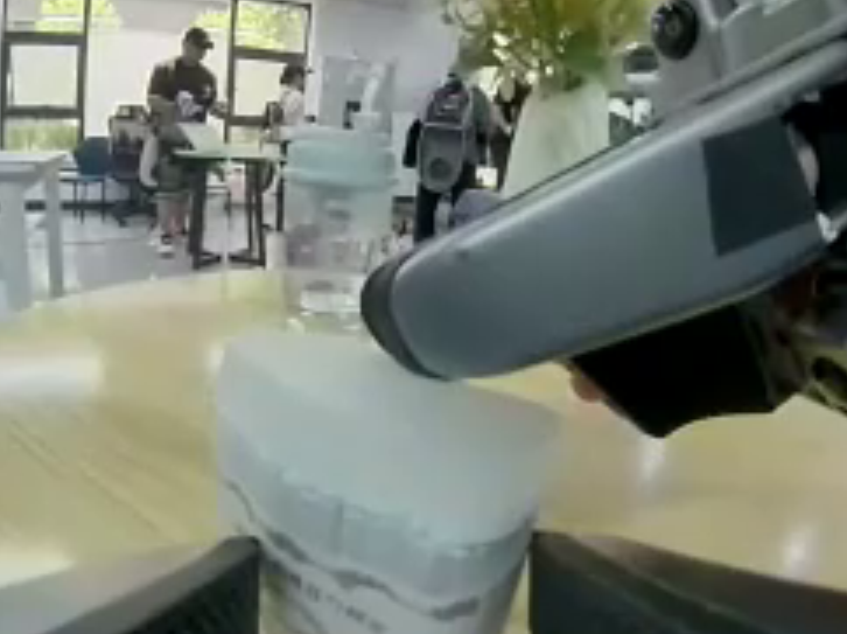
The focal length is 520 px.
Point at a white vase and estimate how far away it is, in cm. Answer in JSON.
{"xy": [565, 124], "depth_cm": 31.0}
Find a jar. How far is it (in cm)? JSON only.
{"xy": [337, 183], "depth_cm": 40.1}
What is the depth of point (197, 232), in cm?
368.7
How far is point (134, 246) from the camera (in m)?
3.95
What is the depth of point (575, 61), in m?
0.29
